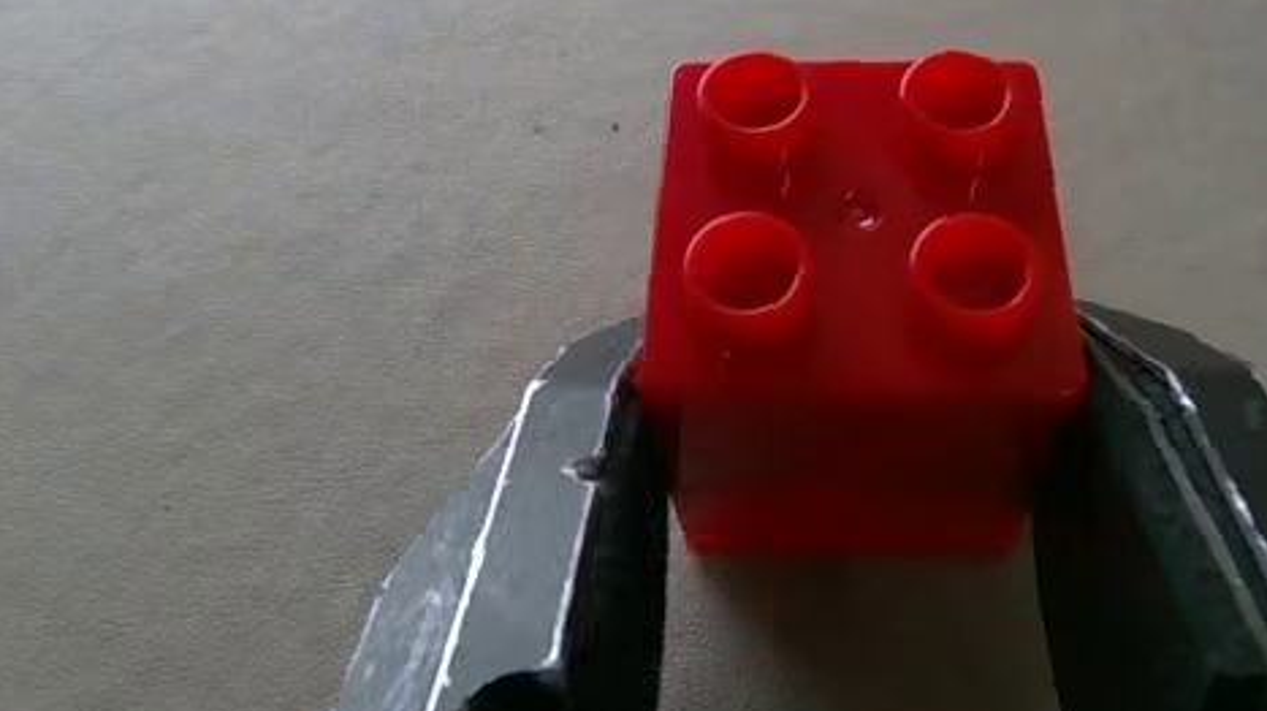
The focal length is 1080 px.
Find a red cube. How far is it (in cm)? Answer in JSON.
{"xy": [855, 297], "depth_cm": 7.8}
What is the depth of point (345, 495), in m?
0.10
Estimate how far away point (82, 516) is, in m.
0.10
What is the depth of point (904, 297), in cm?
7.8
